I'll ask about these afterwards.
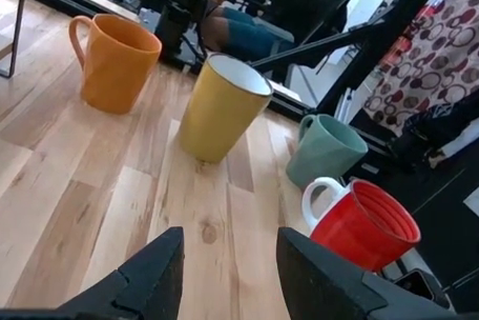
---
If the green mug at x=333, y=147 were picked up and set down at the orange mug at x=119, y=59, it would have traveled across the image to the left.
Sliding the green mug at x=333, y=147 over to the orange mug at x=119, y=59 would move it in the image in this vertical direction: up.
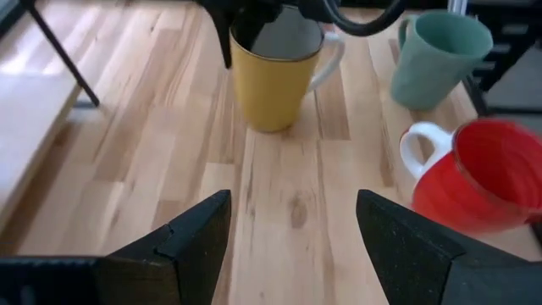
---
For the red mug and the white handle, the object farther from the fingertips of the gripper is the red mug.
